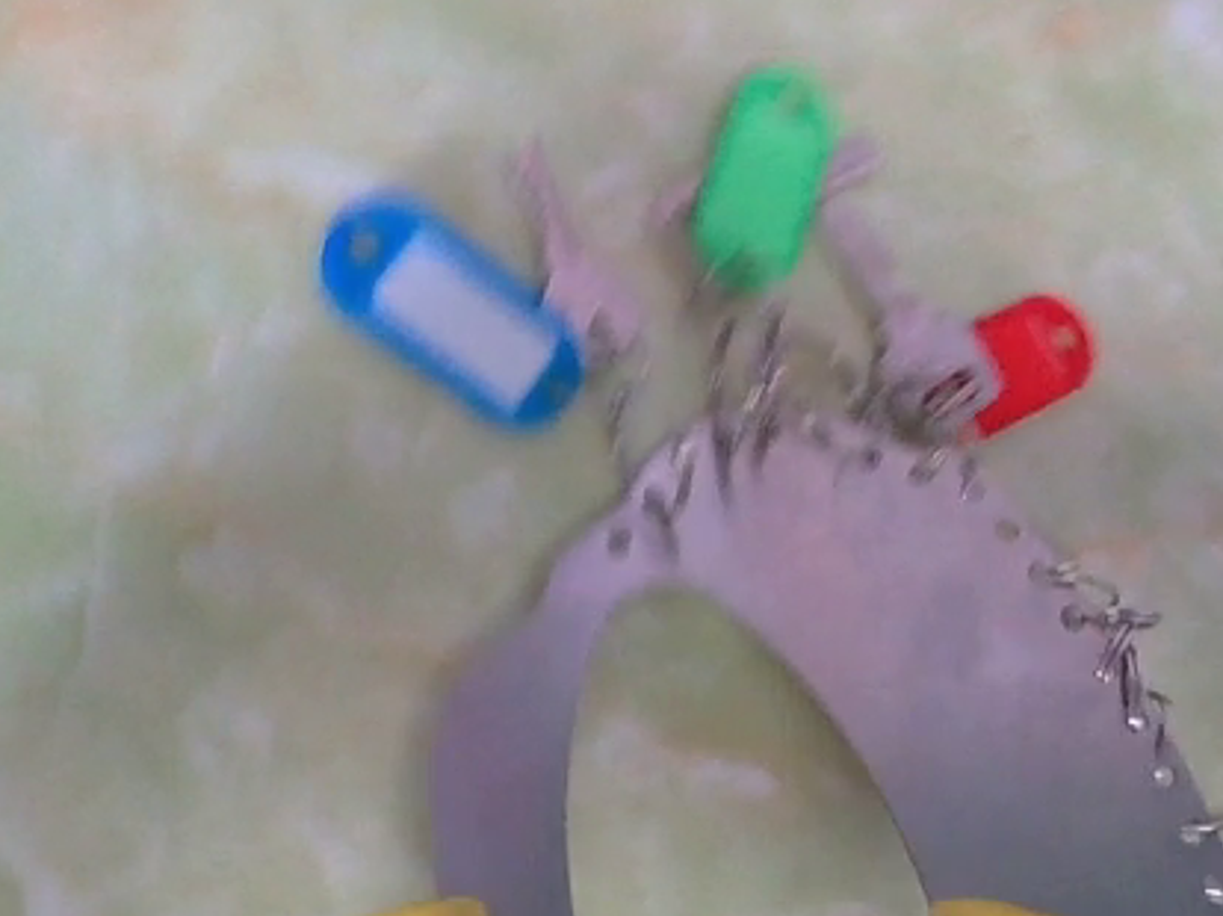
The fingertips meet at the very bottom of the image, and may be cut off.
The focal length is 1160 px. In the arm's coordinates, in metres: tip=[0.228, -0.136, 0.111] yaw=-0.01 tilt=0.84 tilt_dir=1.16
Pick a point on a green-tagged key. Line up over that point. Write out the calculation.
Green-tagged key: at (766, 175)
Where the gripper would land: (456, 847)
Error right in the image ≈ 0.047 m
Error up in the image ≈ 0.121 m
Image right, in the arm's axes = (cos(yaw), sin(yaw)) = (cos(-0.01), sin(-0.01)) = (1.000, -0.010)
Image up, in the arm's axes = (-sin(yaw), cos(yaw)) = (0.010, 1.000)
Move = error right × image right + error up × image up = 0.047 × (1.000, -0.010) + 0.121 × (0.010, 1.000) = (0.048, 0.121) m
Goal = tip + move = (0.228, -0.136) + (0.048, 0.121) = (0.276, -0.015) m
Length of the move = √(0.048² + 0.121²) = 0.130 m
Lined up before the move (within 0.02 m)? 0.130 ≥ 0.02, so no
